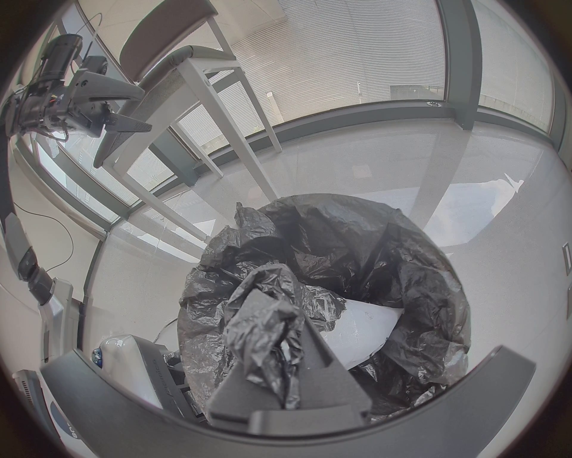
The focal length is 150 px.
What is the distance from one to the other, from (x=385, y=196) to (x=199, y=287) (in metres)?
0.441

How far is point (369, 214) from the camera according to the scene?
4.25 inches

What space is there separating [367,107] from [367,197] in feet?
1.559

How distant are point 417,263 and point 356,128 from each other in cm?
68.2

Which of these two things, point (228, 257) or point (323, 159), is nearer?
point (228, 257)

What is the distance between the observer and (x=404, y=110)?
1.442ft

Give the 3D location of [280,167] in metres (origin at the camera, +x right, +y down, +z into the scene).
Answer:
(-0.022, -0.248, 0.593)

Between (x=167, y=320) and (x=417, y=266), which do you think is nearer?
(x=417, y=266)

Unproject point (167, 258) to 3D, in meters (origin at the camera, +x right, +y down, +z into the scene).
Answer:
(-0.550, 0.135, 0.601)

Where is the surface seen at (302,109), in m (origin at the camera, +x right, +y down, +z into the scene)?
(0.077, -0.556, 0.607)

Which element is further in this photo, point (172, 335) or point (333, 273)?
point (172, 335)

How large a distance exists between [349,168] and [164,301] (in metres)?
0.847

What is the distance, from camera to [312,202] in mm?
131

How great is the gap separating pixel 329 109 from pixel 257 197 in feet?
1.754

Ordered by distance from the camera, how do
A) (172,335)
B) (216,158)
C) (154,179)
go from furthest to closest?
(154,179), (216,158), (172,335)

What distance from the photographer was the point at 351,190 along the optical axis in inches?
16.27

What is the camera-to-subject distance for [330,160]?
50.7 centimetres

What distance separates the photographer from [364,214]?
0.360 feet

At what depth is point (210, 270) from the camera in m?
0.138

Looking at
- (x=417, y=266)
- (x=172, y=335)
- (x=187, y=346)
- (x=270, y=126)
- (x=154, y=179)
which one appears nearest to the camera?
(x=417, y=266)

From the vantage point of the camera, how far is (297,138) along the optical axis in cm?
64.8

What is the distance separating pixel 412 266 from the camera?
9.0 centimetres

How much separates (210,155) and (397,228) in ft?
3.229
